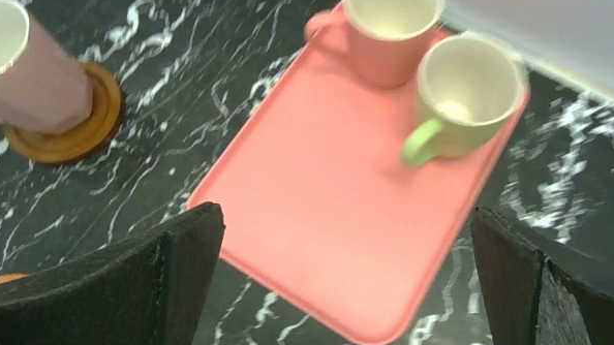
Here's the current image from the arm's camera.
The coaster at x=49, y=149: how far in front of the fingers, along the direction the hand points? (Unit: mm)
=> 196
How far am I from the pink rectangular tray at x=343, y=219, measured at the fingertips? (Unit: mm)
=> 263
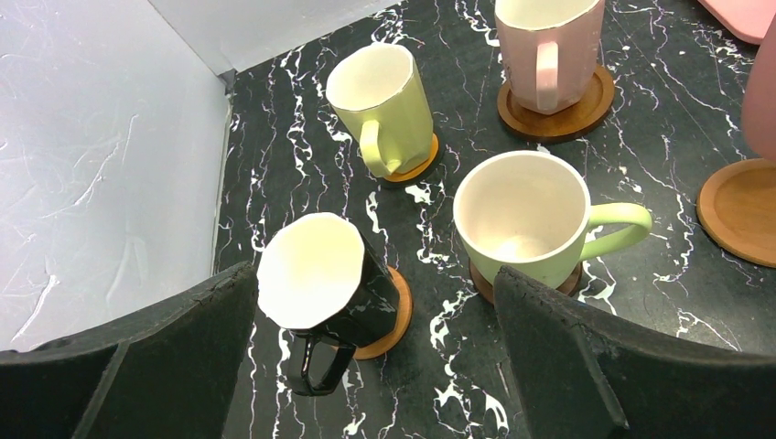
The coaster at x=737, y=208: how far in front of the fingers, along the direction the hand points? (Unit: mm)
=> 114
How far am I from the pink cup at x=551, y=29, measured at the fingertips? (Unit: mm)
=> 253
